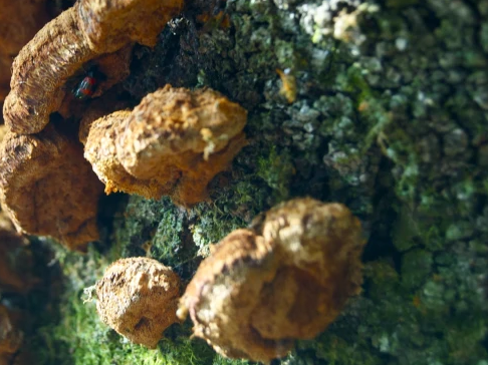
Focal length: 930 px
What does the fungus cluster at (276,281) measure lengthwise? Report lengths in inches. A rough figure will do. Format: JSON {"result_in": 2}
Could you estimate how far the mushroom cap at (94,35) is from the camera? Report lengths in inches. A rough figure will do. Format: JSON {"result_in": 10}
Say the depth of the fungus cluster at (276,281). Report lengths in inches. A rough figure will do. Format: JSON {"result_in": 9}
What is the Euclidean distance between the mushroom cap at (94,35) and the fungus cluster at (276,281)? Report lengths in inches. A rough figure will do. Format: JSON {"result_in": 3}
